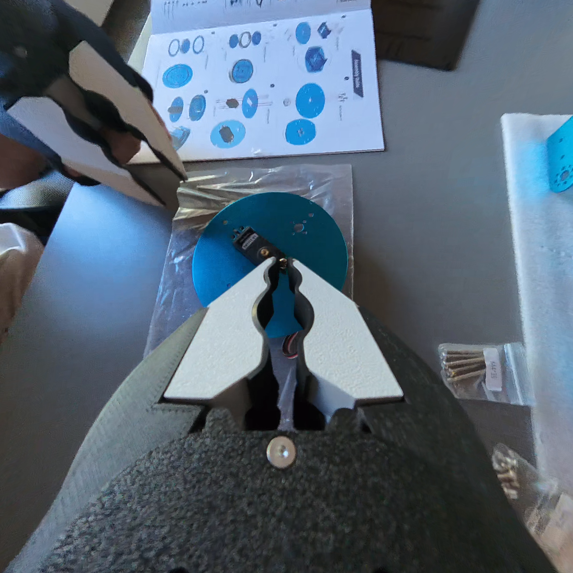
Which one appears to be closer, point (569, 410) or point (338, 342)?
point (338, 342)

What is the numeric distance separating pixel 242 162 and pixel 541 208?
10.88 inches

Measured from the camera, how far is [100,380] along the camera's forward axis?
20.5 cm

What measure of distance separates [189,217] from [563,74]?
1.330 feet

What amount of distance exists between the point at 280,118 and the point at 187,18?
0.707 ft

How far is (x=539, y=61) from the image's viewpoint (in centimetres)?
25.2

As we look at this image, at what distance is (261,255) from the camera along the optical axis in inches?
7.00

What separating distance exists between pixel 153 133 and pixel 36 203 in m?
0.417

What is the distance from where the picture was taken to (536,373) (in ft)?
0.562

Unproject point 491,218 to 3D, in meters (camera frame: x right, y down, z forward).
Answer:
(0.179, -0.059, 0.210)

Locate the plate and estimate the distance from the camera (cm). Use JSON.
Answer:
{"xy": [217, 266], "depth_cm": 18.9}

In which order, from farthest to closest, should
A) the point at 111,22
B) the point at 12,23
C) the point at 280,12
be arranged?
the point at 111,22 > the point at 280,12 > the point at 12,23

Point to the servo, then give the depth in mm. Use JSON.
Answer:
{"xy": [251, 241], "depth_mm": 183}

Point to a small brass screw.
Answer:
(283, 262)

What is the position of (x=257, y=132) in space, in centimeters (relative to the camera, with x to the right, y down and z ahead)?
(-3.2, -16.9, 26.3)

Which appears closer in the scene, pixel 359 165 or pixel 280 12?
pixel 359 165

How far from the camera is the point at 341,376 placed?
6.9cm

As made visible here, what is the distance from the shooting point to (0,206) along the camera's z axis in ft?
1.387

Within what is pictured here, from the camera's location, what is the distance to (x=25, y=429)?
20.0 cm

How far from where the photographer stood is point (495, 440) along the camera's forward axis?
0.165 m
